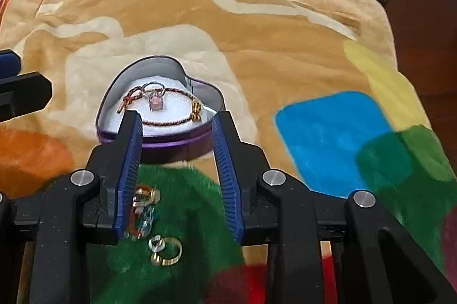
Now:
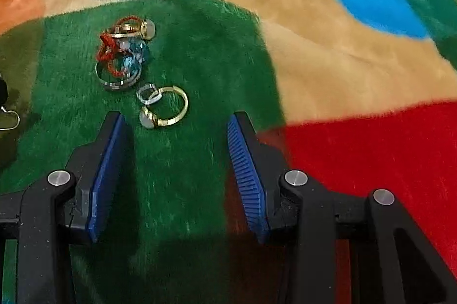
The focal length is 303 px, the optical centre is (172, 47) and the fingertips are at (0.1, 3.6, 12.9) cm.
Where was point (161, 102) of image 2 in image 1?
[164, 249]
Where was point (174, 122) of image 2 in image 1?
[173, 263]
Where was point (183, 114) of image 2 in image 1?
[178, 258]
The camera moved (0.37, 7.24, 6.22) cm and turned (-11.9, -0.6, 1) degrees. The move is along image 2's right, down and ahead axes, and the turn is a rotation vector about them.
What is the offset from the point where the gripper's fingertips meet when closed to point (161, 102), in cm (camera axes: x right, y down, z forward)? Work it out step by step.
Match in image 1: (164, 249)
Lens distortion: too large to triangulate
Depth ≈ 12.6 cm
Right of the camera = (x - centre x) * depth / focal length = (161 - 172) * 12.6 / 303 = -0.5 cm
Down from the camera = (y - centre y) * depth / focal length = (102 - 47) * 12.6 / 303 = 2.3 cm
Offset = (right, down, depth) - fingertips = (-0.5, 2.3, 12.6) - (0.1, 3.6, 12.9) = (-0.6, -1.3, -0.3) cm
Between the fingers? maybe
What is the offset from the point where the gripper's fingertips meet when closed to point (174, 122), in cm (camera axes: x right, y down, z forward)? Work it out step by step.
Match in image 1: (173, 263)
Lens distortion: too large to triangulate
Depth ≈ 11.9 cm
Right of the camera = (x - centre x) * depth / focal length = (174 - 172) * 11.9 / 303 = 0.1 cm
Down from the camera = (y - centre y) * depth / focal length = (122 - 47) * 11.9 / 303 = 2.9 cm
Offset = (right, down, depth) - fingertips = (0.1, 2.9, 11.9) - (0.1, 3.6, 12.9) = (0.0, -0.7, -1.0) cm
Between the fingers? yes
